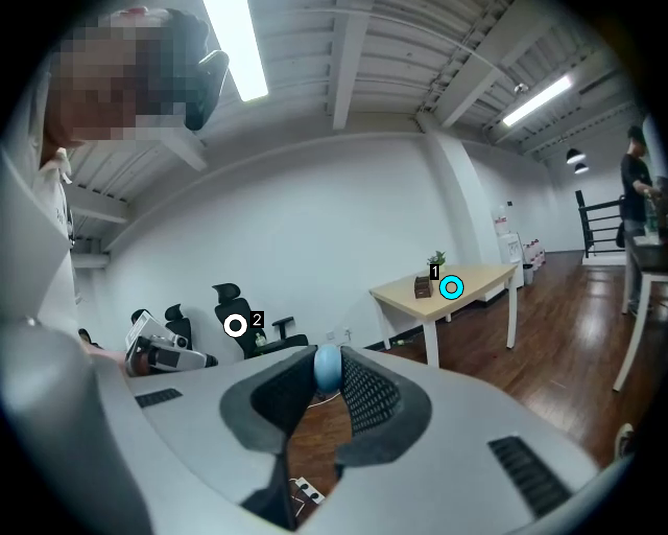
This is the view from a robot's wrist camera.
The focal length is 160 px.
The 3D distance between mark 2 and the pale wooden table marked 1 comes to 5 feet.
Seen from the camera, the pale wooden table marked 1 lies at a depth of 3 feet.
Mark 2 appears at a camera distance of 4 feet.
